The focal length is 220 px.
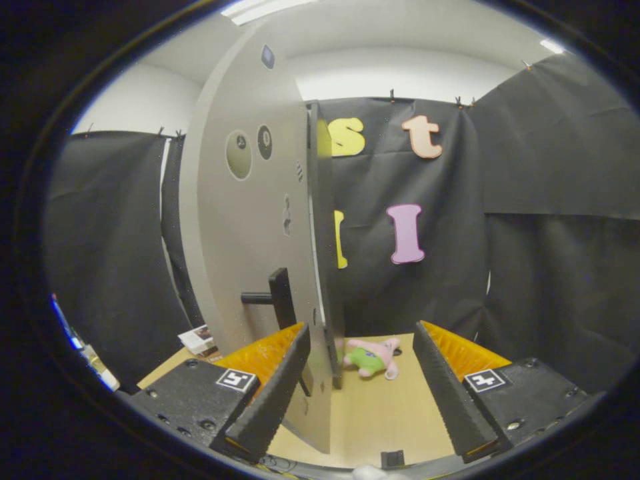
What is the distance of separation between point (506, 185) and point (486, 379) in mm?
912

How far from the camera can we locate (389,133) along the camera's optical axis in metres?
0.862

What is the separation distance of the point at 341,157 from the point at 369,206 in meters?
0.293

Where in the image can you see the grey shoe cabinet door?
[239,233]

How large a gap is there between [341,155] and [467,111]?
30.71 inches

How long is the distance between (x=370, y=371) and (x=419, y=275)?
55.5 cm

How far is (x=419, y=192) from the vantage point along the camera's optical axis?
85.9 centimetres

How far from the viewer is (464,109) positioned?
73.9cm

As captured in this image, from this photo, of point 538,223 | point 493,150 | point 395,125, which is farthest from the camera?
point 395,125

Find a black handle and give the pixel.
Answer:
(279, 297)

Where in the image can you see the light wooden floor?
(385, 413)

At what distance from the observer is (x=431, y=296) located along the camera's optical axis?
2.962 feet

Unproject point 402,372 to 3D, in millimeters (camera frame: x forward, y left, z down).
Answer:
(598, -274, 562)

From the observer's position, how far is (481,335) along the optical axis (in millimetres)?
780

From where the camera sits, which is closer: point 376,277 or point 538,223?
point 538,223

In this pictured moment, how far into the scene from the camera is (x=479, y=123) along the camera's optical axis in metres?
0.669

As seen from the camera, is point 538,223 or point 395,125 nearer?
point 538,223

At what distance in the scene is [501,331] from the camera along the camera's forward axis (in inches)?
24.90

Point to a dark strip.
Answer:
(327, 253)

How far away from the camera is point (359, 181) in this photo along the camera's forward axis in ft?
2.986

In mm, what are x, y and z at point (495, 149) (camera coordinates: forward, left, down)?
(608, -732, -470)
